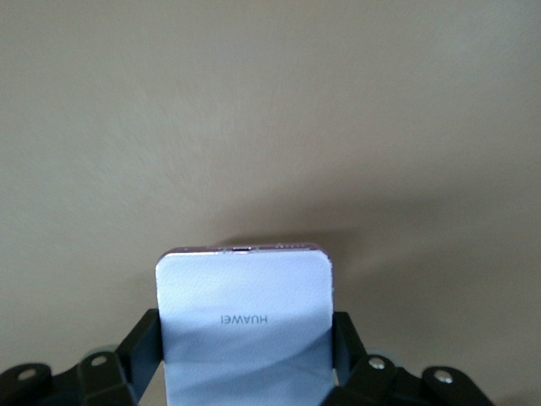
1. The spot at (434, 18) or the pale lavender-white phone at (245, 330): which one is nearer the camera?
The pale lavender-white phone at (245, 330).
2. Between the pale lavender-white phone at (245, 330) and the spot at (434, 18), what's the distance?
Approx. 20 centimetres.
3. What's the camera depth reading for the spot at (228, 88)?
Approx. 19 centimetres.
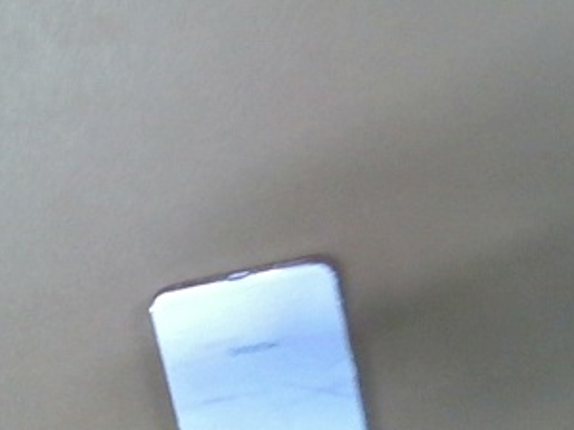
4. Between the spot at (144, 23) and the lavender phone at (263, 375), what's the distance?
Approx. 15 centimetres.
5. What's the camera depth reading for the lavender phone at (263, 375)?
Approx. 30 centimetres.
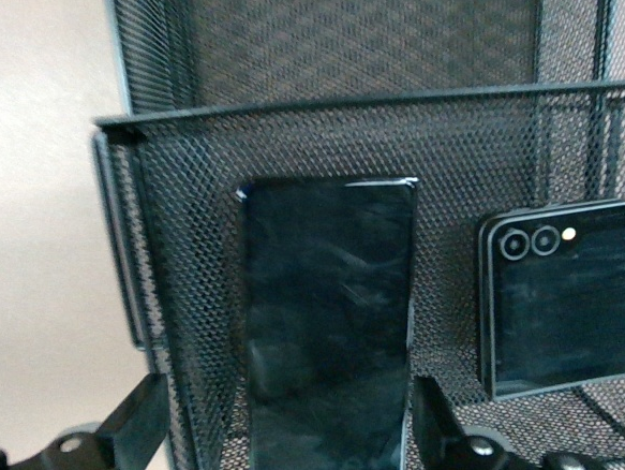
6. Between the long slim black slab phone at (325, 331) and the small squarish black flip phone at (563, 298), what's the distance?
Approx. 10 centimetres.
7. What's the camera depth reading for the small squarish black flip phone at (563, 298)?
Approx. 17 centimetres.
